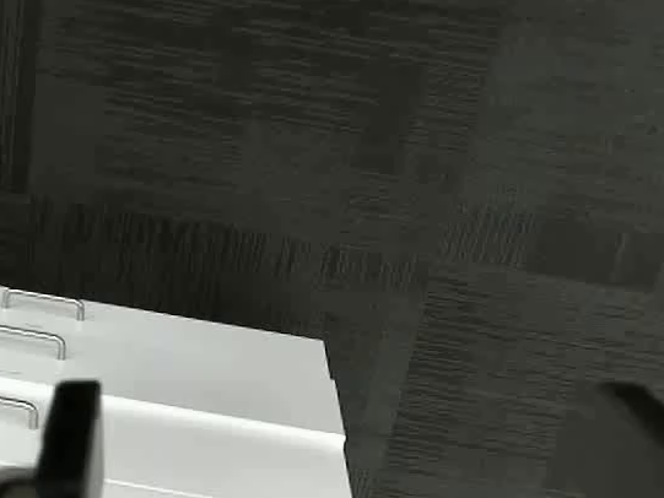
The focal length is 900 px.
* **the spot at pixel (37, 336) z-depth:** 1.07 meters.
* **dist the spot at pixel (489, 198) to the spot at pixel (533, 326):** 0.22 meters.
* **the spot at pixel (489, 198) depth (from camera):** 1.39 meters.
